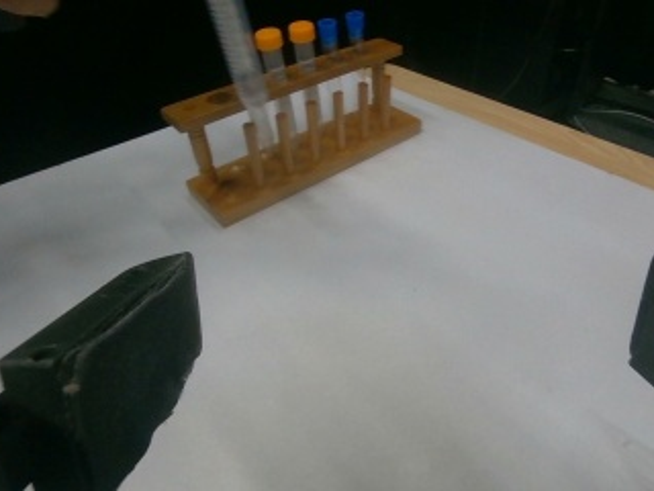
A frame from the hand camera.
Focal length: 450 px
**Question:** From the camera, how far is the rack seen at (291, 138), in mm? No need to be exact.
**Answer:** I'd estimate 396 mm.

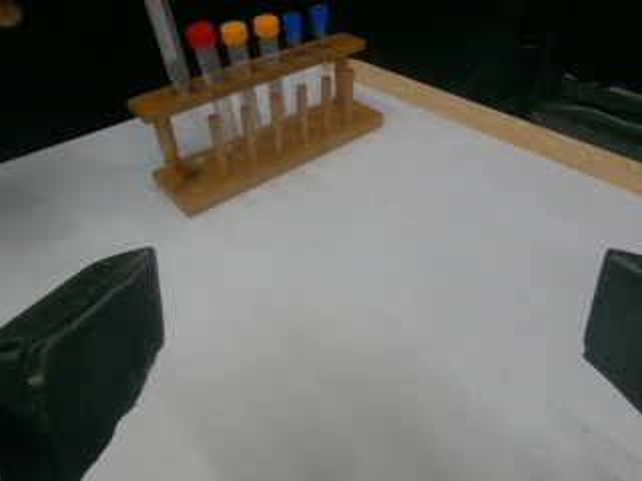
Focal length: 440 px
**Question:** From the camera, how far is pixel (384, 307), in mm? No need to be exact.
**Answer:** I'd estimate 296 mm.

